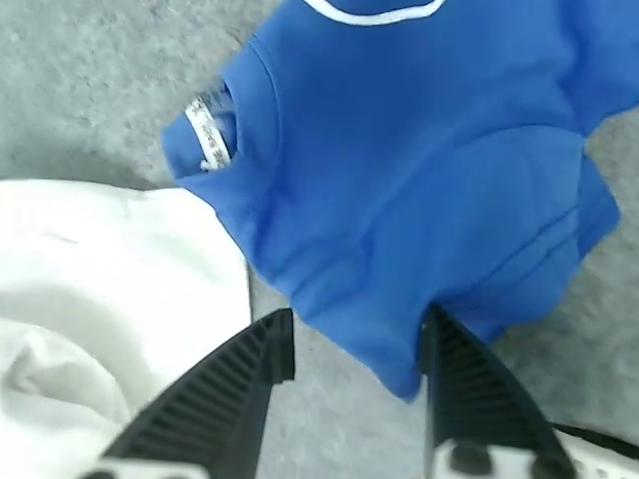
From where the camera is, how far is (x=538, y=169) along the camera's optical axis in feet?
0.538

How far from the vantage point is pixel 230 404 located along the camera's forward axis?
3.69 inches

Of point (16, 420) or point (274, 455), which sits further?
point (274, 455)

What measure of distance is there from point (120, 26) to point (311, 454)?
0.844 ft

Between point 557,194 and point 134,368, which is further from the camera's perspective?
point 134,368

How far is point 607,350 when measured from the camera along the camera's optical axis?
0.731ft

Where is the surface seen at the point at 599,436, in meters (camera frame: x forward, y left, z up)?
(0.227, -0.138, -0.097)

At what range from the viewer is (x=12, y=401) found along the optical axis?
0.187 metres

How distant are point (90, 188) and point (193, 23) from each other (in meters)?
0.101

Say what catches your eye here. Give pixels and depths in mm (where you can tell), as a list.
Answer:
- white shirt (88, 293): 241 mm
- blue collar (211, 134)

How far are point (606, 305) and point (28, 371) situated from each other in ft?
0.868

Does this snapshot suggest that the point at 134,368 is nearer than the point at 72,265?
No

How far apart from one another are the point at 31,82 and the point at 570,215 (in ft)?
0.938

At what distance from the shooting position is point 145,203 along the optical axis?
0.242 metres

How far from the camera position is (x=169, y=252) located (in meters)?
0.239

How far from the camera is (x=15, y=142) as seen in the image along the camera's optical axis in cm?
27.3

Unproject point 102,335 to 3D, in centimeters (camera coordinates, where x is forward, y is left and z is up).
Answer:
(25.1, 11.7, -5.2)

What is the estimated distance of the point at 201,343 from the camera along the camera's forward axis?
0.254m
